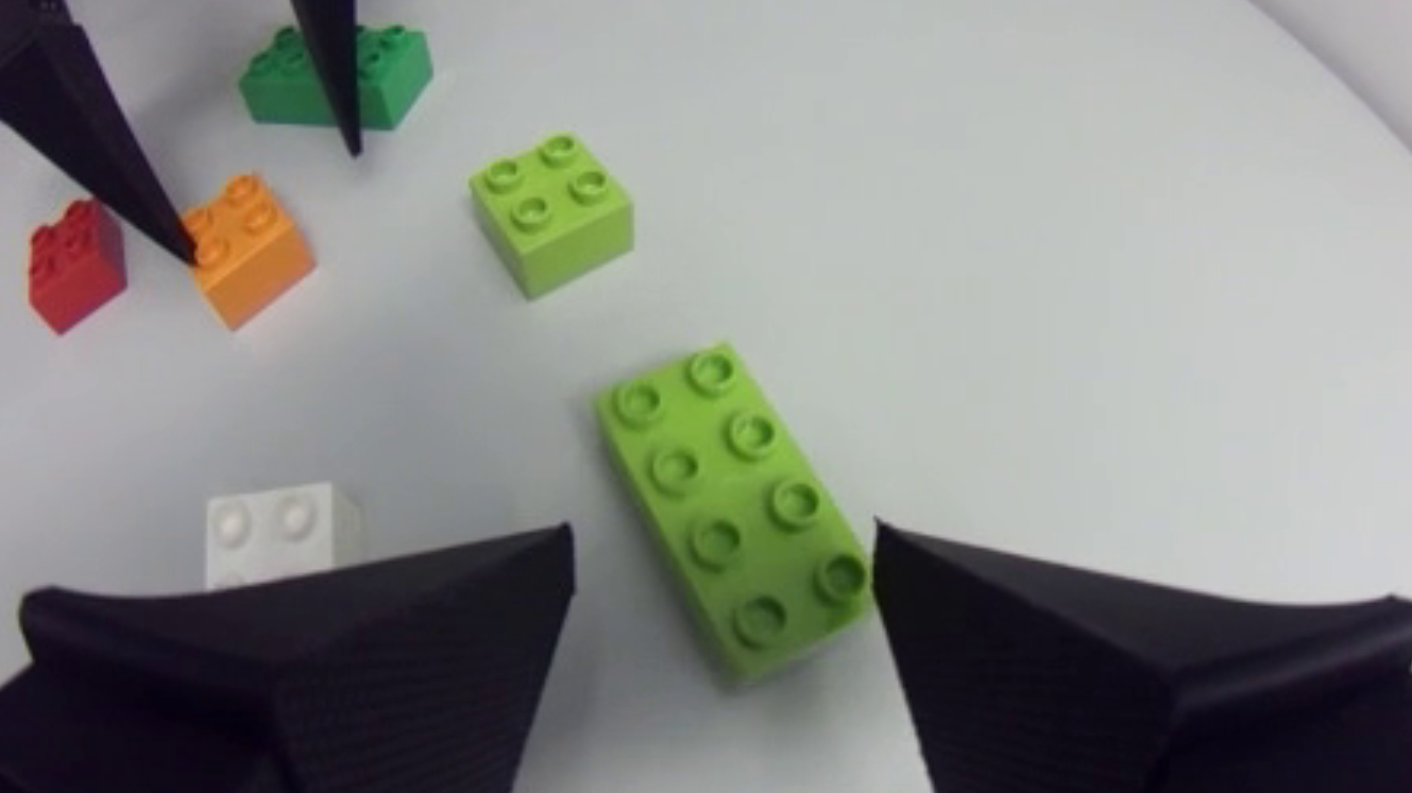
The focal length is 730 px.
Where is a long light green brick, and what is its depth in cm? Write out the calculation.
Pixel: (737, 511)
Edge pixels: (662, 544), (812, 466)
Size in the image = √((812 − 662)² + (544 − 466)²) = 169 px
Physical size ≈ 3.2 cm
Depth = focal length × physical size / size in the image = 730 × 3.2 / 169 = 13.8 cm
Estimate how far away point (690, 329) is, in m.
0.178
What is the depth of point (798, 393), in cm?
17.1
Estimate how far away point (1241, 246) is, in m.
0.220
